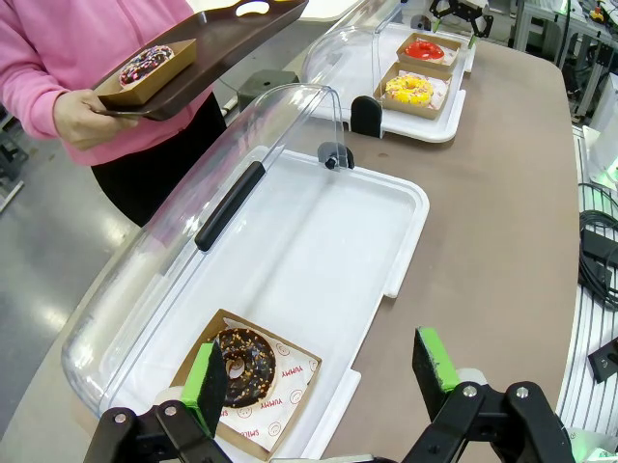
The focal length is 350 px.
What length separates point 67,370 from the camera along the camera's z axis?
24.8 centimetres

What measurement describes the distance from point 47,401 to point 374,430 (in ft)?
1.717

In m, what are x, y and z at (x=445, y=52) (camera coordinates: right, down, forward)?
(0.338, -0.452, 0.731)

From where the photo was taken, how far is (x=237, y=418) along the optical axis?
36.1cm

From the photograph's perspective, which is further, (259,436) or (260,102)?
(260,102)

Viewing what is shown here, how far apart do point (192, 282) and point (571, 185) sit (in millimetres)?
645

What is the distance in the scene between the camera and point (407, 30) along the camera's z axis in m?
0.789

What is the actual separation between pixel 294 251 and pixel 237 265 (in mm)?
83

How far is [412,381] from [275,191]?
0.342 m

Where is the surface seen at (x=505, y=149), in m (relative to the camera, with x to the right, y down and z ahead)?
(0.355, -0.157, 0.547)

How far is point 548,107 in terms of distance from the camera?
1.994 ft

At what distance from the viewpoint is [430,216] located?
19.19 inches

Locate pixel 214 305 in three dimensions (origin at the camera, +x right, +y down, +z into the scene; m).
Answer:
(-0.124, 0.091, 0.447)

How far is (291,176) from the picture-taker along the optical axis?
557 millimetres

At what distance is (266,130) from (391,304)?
25.4 centimetres

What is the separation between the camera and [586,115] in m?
1.688

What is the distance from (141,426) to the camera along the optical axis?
85 mm

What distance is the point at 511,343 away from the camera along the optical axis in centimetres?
37.1

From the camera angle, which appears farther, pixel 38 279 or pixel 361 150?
pixel 38 279

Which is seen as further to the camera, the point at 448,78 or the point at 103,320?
the point at 448,78

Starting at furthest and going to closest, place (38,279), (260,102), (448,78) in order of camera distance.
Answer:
1. (38,279)
2. (448,78)
3. (260,102)

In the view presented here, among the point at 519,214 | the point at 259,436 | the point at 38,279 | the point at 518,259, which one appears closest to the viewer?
the point at 259,436

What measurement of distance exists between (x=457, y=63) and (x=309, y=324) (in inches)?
26.58
